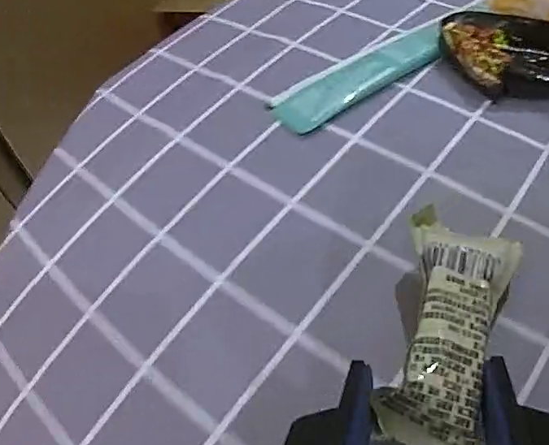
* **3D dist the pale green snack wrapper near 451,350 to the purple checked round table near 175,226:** 11.2 centimeters
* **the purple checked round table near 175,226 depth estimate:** 18.4 centimeters
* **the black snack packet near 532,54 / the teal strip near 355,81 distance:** 7.9 centimeters
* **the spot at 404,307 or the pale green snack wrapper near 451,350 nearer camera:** the pale green snack wrapper near 451,350
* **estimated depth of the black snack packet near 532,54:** 18.9 centimeters
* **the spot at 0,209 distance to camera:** 75.8 centimeters
